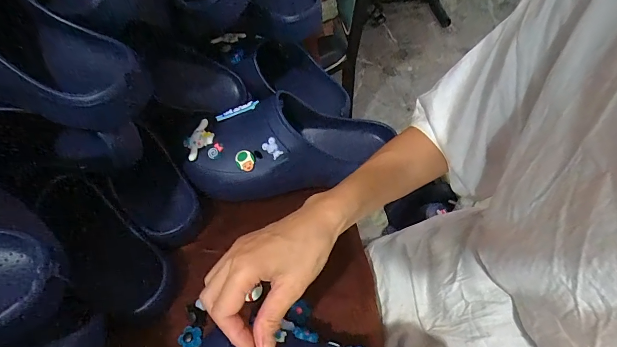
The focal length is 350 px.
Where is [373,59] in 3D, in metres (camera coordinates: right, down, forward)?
(0.299, -0.527, 1.647)

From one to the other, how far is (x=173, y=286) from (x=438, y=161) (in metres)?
0.34

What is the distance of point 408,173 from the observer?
1.226 ft

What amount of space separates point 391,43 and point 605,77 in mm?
1622

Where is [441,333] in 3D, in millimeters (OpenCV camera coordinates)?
(152, 183, 402)

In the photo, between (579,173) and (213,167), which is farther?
(213,167)

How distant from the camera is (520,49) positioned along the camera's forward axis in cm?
28.0

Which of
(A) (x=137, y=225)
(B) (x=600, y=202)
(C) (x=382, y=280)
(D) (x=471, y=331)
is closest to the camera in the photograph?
(B) (x=600, y=202)

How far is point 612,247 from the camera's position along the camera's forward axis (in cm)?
20.4

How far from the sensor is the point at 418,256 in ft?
1.59

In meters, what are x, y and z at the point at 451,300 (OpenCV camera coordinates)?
(0.167, 0.149, 0.412)

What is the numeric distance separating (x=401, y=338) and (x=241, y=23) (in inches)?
20.98

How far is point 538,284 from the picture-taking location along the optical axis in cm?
28.2

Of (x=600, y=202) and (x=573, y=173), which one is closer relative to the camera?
(x=600, y=202)

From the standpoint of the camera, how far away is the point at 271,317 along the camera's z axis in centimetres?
27.6

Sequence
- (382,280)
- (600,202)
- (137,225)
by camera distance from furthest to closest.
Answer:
(382,280)
(137,225)
(600,202)

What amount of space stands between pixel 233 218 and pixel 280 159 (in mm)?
108

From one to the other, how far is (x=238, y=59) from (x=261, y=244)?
1.241ft

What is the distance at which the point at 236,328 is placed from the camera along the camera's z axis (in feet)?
0.88

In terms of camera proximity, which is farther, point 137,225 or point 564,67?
point 137,225

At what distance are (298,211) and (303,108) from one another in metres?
0.22

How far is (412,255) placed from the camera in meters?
0.49

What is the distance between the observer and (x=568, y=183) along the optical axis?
241mm
